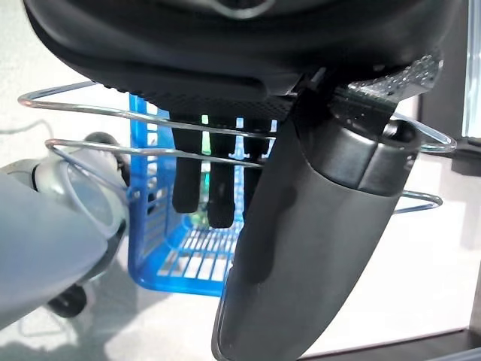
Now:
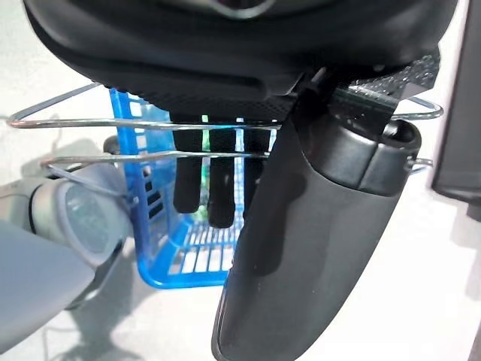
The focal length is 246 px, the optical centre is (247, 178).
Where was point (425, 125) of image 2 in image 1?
hidden
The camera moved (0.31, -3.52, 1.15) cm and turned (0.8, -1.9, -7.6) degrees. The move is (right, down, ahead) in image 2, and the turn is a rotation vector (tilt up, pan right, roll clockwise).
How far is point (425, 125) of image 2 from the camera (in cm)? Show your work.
Same point in image 1: hidden, so can't triangulate
Estimated depth ≈ 64.7 cm
